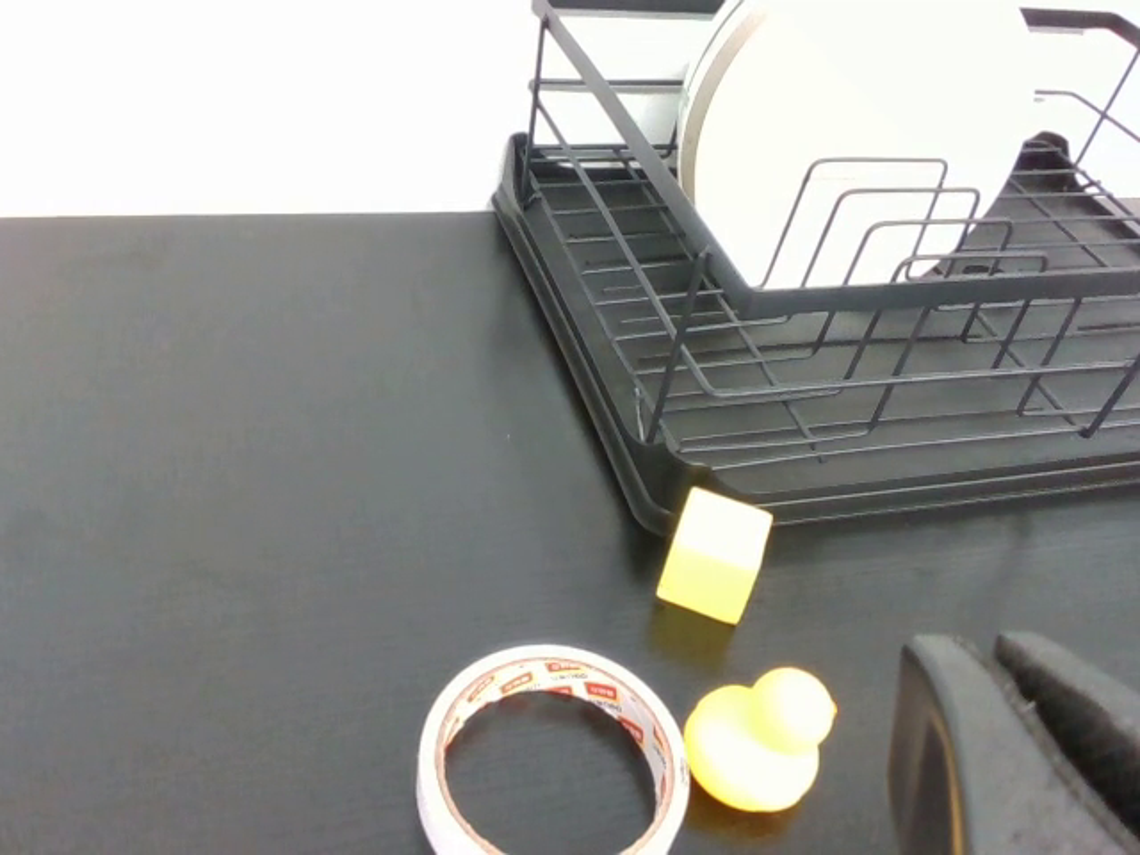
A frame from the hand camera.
If the image is given a quarter turn clockwise, would the tape roll end up above or below the yellow duck?
(A) above
(B) below
Answer:
(A) above
If you edit the photo so the yellow duck and the tape roll trade places, would the yellow duck then be on the left or right of the tape roll?
(A) left
(B) right
Answer:
(A) left
